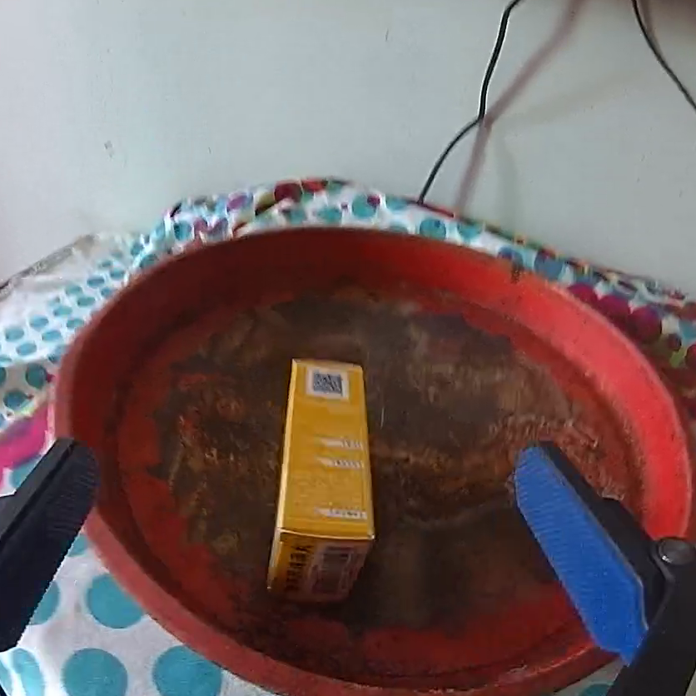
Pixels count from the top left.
Would a person carrying the round red tray at (x=478, y=359) over to the yellow box at (x=325, y=505) have to move it toward the right or the left side of the photo? Answer in JSON. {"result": "left"}
In this gripper camera view, is the yellow box at (x=325, y=505) too wide to fit between fingers that open to 1.2 cm? Answer in JSON. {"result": true}
Hey, in this wrist-cam shot, is the yellow box at (x=325, y=505) down or up from the round red tray at (x=478, y=359)? Answer in JSON. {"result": "down"}
hey, quick one: if someone slid the round red tray at (x=478, y=359) over to the yellow box at (x=325, y=505), would it be getting closer to the camera or farther from it? Answer in JSON. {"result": "closer"}
